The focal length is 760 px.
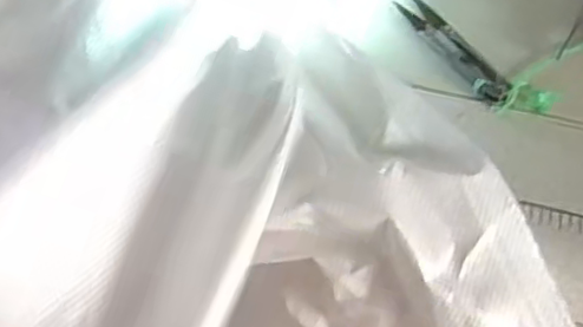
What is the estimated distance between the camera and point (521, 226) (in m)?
0.382

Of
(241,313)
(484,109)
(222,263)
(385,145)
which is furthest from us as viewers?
(241,313)

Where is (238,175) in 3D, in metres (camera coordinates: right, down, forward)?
(-0.026, 0.006, 0.379)

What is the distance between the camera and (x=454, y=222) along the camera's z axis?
376mm

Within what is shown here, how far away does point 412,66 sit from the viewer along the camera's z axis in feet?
1.490

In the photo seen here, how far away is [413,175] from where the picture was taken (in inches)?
14.79

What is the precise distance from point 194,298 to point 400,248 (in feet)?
0.332

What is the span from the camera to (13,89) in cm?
39.3

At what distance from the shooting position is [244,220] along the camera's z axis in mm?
360

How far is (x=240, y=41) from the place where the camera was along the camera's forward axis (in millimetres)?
432

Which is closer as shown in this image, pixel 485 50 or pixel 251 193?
pixel 251 193

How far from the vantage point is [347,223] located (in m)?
0.373

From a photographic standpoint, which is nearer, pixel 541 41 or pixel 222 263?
pixel 222 263

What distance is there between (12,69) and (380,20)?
0.225 metres

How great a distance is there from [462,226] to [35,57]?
235 millimetres

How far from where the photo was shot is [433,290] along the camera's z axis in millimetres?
369

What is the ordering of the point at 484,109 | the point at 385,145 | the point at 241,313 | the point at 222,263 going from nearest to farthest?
the point at 222,263 < the point at 385,145 < the point at 484,109 < the point at 241,313

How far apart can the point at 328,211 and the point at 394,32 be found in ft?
0.504

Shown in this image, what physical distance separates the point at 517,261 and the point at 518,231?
1.4cm

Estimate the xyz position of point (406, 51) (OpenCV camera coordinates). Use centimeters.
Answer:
(7.0, -6.8, 46.3)

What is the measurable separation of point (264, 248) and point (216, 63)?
0.110 metres

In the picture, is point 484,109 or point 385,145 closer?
point 385,145

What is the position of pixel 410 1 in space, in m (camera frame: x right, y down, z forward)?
(0.077, -0.105, 0.494)
